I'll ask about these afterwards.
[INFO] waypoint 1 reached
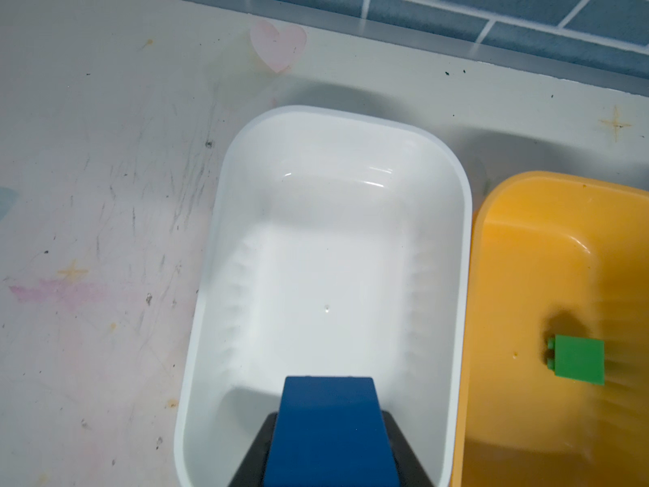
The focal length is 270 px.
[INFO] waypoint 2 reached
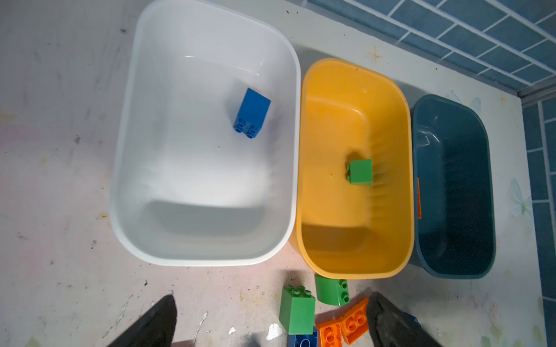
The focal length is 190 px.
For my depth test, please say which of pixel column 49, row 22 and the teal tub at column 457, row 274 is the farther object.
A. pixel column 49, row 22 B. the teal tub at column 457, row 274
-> B. the teal tub at column 457, row 274
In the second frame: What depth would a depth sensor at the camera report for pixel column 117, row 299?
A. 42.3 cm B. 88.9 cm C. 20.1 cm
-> C. 20.1 cm
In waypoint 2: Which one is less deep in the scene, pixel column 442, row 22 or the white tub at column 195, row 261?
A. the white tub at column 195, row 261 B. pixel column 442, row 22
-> A. the white tub at column 195, row 261
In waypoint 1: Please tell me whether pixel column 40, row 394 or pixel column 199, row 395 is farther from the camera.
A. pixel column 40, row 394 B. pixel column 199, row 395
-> A. pixel column 40, row 394
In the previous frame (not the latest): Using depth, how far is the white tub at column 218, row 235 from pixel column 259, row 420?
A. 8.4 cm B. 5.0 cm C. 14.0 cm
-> C. 14.0 cm
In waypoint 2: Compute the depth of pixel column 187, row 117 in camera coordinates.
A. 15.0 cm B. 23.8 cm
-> B. 23.8 cm
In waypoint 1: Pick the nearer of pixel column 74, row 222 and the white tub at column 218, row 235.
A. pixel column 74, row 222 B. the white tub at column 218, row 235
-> B. the white tub at column 218, row 235
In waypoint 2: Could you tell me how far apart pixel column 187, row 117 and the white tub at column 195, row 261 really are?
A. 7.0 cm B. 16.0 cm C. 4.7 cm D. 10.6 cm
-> B. 16.0 cm
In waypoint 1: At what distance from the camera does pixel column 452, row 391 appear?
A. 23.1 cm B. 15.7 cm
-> B. 15.7 cm
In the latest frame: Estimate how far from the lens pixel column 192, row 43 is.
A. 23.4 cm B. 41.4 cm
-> A. 23.4 cm
